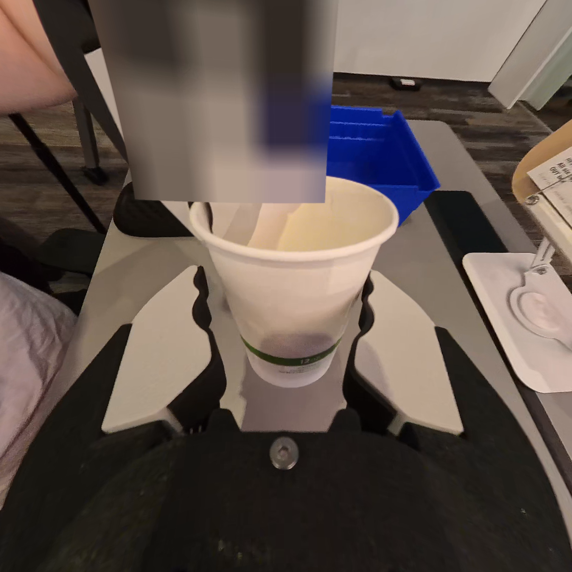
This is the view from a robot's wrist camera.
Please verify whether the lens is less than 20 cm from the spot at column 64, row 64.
yes

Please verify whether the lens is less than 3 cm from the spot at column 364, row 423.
no

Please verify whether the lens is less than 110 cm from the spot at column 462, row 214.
yes

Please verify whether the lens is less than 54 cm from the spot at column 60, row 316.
yes

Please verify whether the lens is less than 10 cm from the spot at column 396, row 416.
yes

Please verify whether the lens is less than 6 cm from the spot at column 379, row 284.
no

